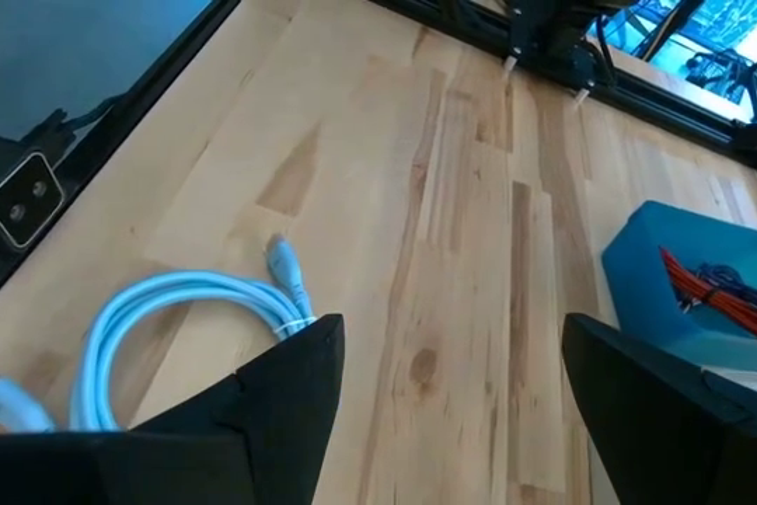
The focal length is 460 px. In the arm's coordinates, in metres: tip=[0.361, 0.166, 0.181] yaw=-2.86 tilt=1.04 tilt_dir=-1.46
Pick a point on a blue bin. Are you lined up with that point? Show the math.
Blue bin: at (697, 335)
Going straight down, the gripper lands at: (339, 483)
Gap right in the picture ~ 0.235 m
Gap up in the picture ~ 0.099 m
Picture right, in the arm's axes = (cos(yaw), sin(yaw)) = (cos(-2.86), sin(-2.86)) = (-0.961, -0.278)
Picture up, in the arm's axes = (-sin(yaw), cos(yaw)) = (0.278, -0.961)
Move = gap right * picture right + gap up * picture up = 0.235 * (-0.961, -0.278) + 0.099 * (0.278, -0.961) = (-0.198, -0.160) m
New position = tip + move = (0.361, 0.166) + (-0.198, -0.160) = (0.163, 0.006) m
Distance to move = sqrt((-0.198)**2 + (-0.160)**2) = 0.255 m
Lined up (within 0.02 m)? 0.255 >= 0.02, so no
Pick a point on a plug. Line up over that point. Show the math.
Plug: at (9, 404)
Going straight down, the gripper lands at: (339, 483)
Gap right in the picture ~ -0.159 m
Gap up in the picture ~ 0.018 m
Picture right, in the arm's axes = (cos(yaw), sin(yaw)) = (cos(-2.86), sin(-2.86)) = (-0.961, -0.278)
Picture up, in the arm's axes = (-sin(yaw), cos(yaw)) = (0.278, -0.961)
Move = gap right * picture right + gap up * picture up = -0.159 * (-0.961, -0.278) + 0.018 * (0.278, -0.961) = (0.158, 0.027) m
New position = tip + move = (0.361, 0.166) + (0.158, 0.027) = (0.519, 0.193) m
Distance to move = sqrt(0.158**2 + 0.027**2) = 0.160 m
Lined up already (within 0.02 m)? 0.160 >= 0.02, so no
